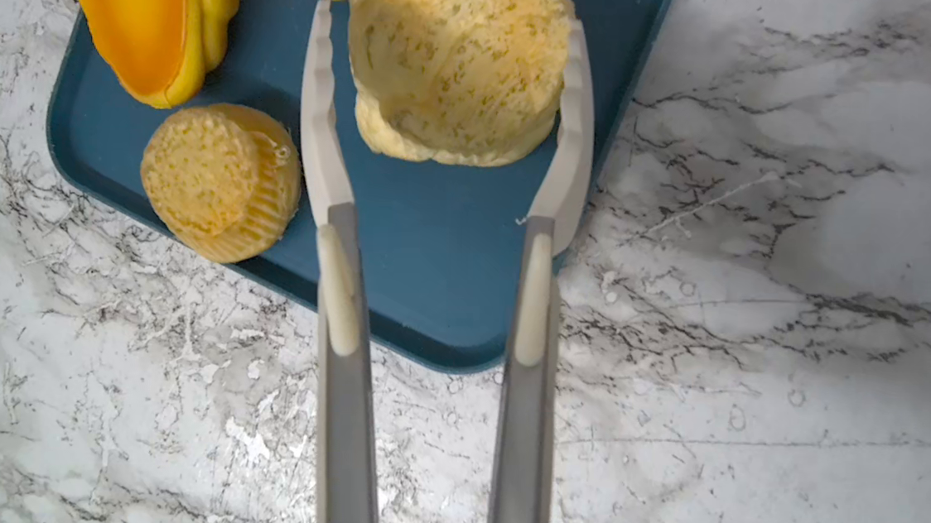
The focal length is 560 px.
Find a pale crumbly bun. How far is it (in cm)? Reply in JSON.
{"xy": [456, 35], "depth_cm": 17.8}
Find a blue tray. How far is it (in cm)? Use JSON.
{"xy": [426, 258], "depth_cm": 24.5}
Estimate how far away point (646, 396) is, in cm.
22.3
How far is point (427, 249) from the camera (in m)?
0.244
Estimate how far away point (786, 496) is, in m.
0.208
